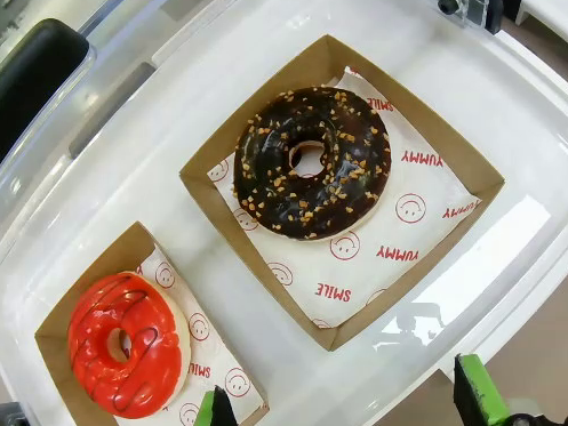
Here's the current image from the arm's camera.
(1) Seen from the camera, which direction should I sweep my arm to get from the chocolate donut at column 297, row 207 over to the red donut at column 133, row 384: left or right?
Solution: left
(2) Someone directly in front of the camera, looking back at it, wants to face the red donut at column 133, row 384. Should they turn right or left?
Solution: right
